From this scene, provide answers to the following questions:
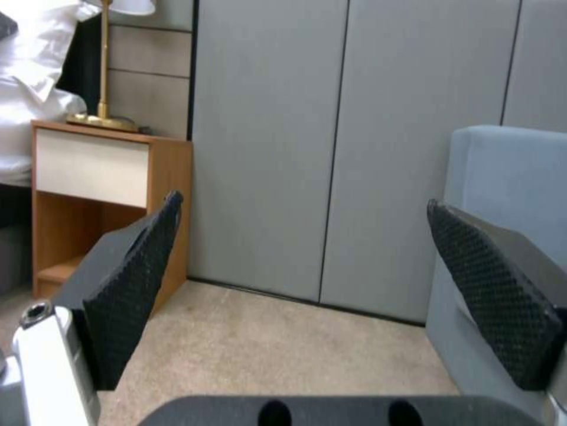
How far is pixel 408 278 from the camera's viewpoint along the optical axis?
104.1 centimetres

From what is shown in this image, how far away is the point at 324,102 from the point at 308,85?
0.071 m

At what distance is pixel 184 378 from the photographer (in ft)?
2.235

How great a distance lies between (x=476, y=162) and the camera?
0.812 meters

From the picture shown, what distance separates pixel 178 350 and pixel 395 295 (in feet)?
2.465

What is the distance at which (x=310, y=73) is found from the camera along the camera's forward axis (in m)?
1.006

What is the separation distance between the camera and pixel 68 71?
1.089 meters

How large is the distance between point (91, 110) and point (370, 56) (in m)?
1.049

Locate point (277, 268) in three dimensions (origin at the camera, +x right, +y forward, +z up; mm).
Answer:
(-23, 1112, -159)

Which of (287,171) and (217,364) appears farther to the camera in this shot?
(287,171)

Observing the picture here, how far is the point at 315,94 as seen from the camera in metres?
1.012

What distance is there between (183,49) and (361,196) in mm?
761

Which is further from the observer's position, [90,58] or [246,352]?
[90,58]

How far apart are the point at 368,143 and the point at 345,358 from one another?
21.22 inches

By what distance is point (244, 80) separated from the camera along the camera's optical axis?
104.2cm

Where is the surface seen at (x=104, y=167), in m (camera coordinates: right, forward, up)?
(-0.520, 0.830, 0.100)

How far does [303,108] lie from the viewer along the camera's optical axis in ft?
3.360

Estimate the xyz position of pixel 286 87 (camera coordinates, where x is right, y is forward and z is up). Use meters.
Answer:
(0.010, 1.024, 0.336)

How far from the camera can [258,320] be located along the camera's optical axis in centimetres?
95.9

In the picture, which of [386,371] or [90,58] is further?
[90,58]

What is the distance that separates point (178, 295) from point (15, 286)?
511 millimetres
